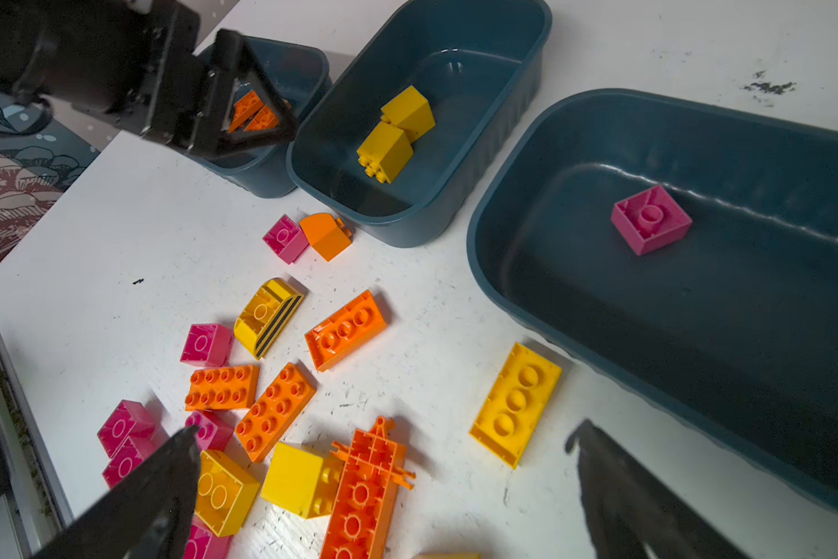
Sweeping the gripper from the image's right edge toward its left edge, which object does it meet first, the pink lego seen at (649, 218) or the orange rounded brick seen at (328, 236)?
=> the pink lego
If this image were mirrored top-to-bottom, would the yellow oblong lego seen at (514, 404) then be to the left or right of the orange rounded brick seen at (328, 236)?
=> right
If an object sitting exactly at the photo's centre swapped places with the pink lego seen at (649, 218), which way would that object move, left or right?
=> right
